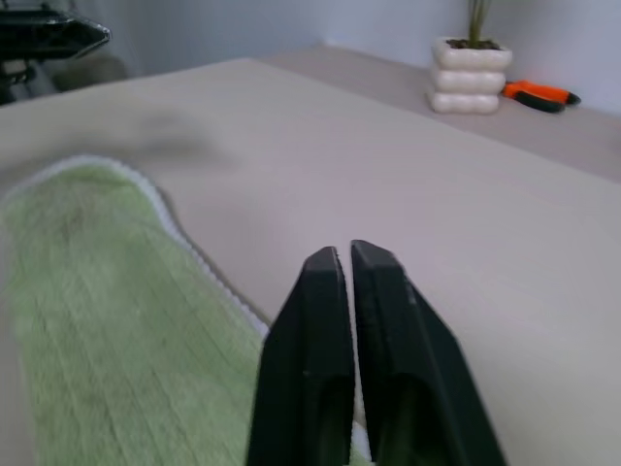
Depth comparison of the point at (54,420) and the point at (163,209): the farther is the point at (163,209).
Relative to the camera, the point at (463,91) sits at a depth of 49.3 centimetres.
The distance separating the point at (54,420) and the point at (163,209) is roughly 17.7 centimetres.
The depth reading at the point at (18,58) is 25.9 centimetres.
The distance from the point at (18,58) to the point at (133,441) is 25.9 centimetres.
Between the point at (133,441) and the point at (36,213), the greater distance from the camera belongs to the point at (36,213).
